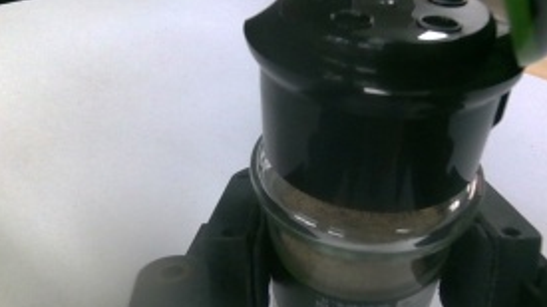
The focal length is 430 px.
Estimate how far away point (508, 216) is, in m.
0.075
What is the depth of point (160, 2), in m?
0.376
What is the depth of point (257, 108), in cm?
24.4
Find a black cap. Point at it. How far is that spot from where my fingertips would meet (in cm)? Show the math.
Where the fingertips would meet: at (349, 198), depth ≈ 11.2 cm
Black cap: at (390, 70), depth ≈ 4.7 cm
Forward = object depth - fingertip depth = 4.7 - 11.2 = -6.5 cm
Right of the fingertips ≈ -0.1 cm
Down from the fingertips ≈ -1.8 cm
Total distance = sqrt(forward^2 + right^2 + down^2) = sqrt((-6.5)^2 + (-0.1)^2 + (-1.8)^2) = 6.7 cm
